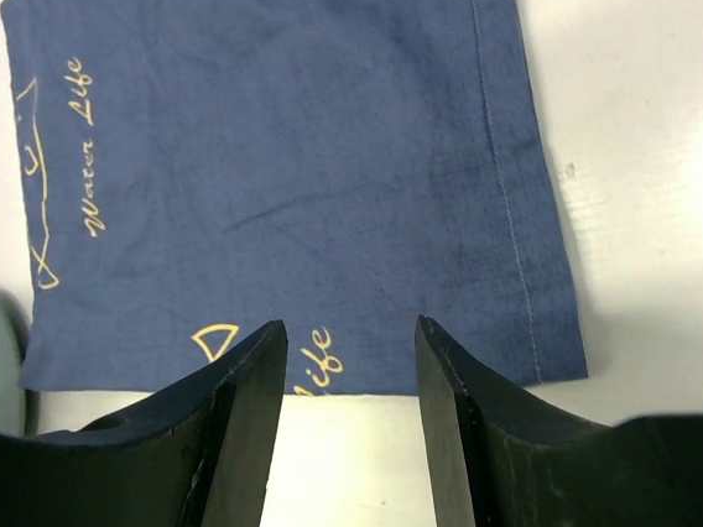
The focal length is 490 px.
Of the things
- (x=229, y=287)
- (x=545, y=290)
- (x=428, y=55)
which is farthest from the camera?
(x=229, y=287)

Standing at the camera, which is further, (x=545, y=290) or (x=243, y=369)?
(x=545, y=290)

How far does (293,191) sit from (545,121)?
0.152 meters

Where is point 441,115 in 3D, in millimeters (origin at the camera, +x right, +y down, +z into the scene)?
(45, -73, 242)

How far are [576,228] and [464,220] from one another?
0.167ft

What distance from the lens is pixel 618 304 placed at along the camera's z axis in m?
0.199

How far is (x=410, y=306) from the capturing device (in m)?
0.254

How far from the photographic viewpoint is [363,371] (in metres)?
0.272

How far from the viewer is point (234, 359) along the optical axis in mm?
111

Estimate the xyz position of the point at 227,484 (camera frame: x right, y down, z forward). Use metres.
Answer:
(-0.022, 0.040, 0.089)

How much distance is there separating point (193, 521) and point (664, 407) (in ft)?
0.627

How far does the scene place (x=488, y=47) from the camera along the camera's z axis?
22.6cm

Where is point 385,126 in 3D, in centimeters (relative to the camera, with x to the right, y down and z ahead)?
(1.8, -7.3, 26.1)

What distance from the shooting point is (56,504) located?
4.7cm

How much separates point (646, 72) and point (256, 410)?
0.195 m

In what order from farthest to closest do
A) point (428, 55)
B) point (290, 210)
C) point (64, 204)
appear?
1. point (64, 204)
2. point (290, 210)
3. point (428, 55)

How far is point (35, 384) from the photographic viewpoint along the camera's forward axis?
512 millimetres

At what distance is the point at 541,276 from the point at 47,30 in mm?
529

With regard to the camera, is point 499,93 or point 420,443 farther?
point 420,443

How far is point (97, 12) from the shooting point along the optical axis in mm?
428

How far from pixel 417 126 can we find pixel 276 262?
0.125m

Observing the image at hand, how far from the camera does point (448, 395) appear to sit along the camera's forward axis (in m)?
0.091

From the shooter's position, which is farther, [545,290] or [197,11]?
[197,11]
